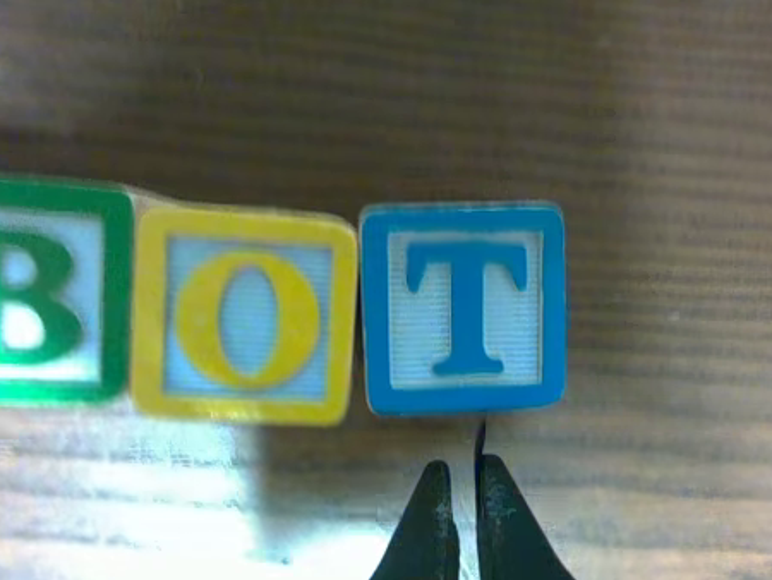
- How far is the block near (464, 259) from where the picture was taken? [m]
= 0.080
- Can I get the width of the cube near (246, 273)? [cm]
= 2.9
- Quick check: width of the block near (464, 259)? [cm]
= 3.0
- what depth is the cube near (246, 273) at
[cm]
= 7.6
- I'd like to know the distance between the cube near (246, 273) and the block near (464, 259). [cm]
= 3.0
